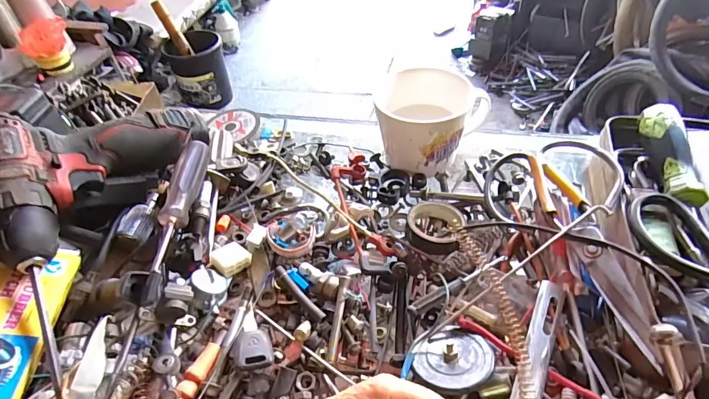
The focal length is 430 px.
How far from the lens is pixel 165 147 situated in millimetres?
448

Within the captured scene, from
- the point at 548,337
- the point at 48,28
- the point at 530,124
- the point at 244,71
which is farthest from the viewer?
the point at 244,71

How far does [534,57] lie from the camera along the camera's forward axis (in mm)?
2548

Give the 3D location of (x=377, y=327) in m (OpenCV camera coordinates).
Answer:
(0.019, 0.103, 0.343)

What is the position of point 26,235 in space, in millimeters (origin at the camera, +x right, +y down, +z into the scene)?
(-261, 28, 338)

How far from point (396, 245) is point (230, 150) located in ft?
0.770

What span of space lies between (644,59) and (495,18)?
89.0 centimetres

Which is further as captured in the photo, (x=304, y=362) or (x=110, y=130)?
(x=110, y=130)

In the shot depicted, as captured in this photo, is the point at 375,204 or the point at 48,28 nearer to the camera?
the point at 375,204

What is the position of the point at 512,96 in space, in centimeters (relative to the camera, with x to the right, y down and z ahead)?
(87.3, -57.0, 235.7)

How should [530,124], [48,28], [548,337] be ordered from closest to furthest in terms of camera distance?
[548,337]
[48,28]
[530,124]

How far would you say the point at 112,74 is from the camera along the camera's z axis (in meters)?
2.039

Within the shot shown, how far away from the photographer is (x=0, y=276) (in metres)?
0.341

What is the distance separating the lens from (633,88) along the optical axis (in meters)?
1.888

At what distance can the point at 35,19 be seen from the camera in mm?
1888

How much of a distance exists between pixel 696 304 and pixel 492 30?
255.9 cm

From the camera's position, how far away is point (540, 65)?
2488 millimetres

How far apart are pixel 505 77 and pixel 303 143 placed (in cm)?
227.7

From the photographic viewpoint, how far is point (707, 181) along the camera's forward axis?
358 millimetres

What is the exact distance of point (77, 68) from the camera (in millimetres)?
1917

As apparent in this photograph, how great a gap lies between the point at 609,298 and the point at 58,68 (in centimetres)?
222.3

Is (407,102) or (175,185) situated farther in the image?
(407,102)

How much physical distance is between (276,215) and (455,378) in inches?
9.11
